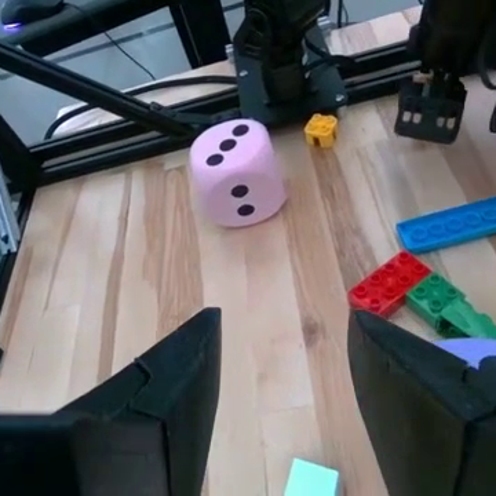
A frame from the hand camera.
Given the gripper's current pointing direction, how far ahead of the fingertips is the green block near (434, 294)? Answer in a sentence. Along the tool axis, the green block near (434, 294) sits beyond the tool tip by 224 mm.
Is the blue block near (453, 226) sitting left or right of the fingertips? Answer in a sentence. The blue block near (453, 226) is positioned to the gripper's right.
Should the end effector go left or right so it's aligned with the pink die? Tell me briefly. The pink die lies to the gripper's left.
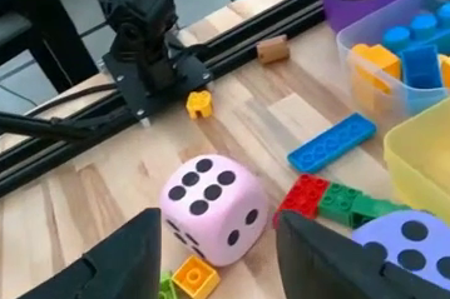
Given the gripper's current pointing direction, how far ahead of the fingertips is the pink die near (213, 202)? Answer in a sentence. Along the tool axis, the pink die near (213, 202) sits beyond the tool tip by 228 mm.
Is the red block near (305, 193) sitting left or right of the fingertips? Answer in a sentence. The red block near (305, 193) is positioned to the gripper's right.
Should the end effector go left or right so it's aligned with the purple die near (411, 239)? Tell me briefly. The purple die near (411, 239) lies to the gripper's right.
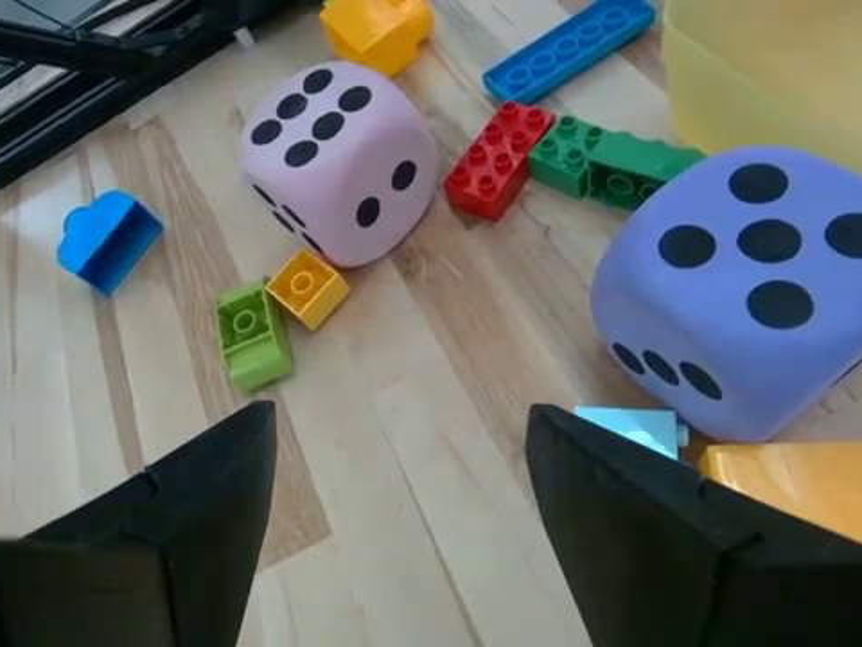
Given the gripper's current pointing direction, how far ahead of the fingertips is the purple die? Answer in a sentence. Along the tool axis, the purple die sits beyond the tool tip by 80 mm.
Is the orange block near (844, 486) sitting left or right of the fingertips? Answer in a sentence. The orange block near (844, 486) is positioned to the gripper's right.
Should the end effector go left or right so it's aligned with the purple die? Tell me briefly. The purple die lies to the gripper's right.
